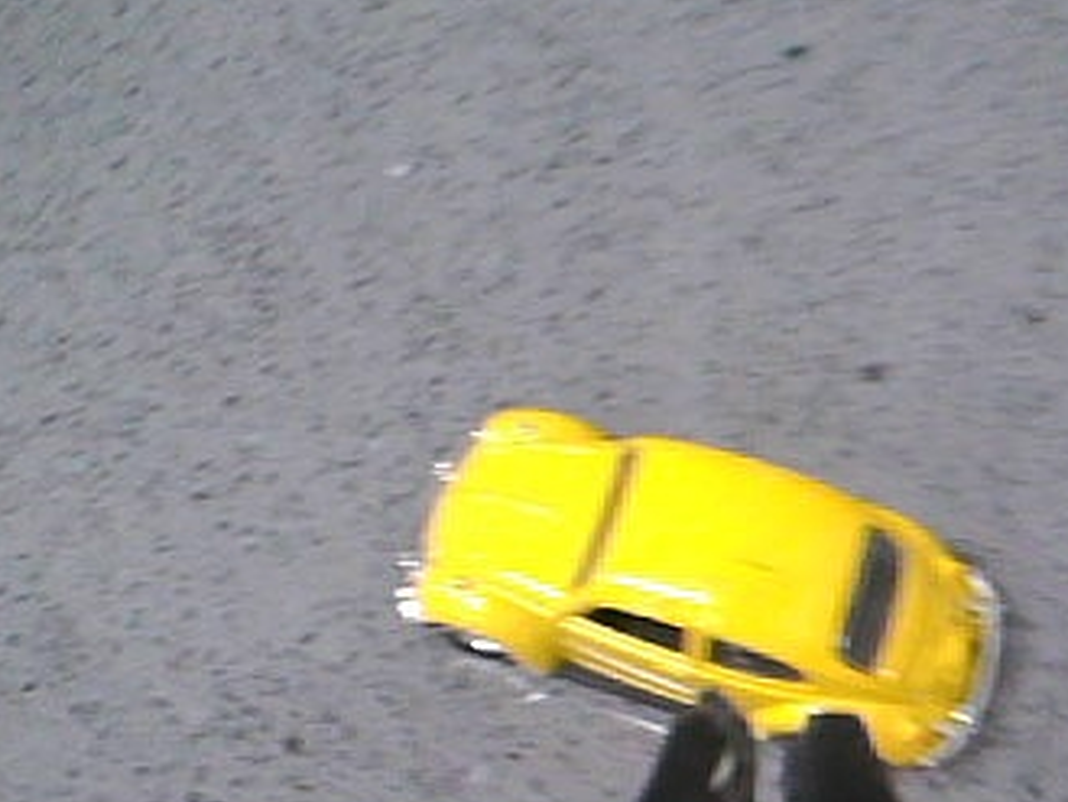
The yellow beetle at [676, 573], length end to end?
11.0 cm

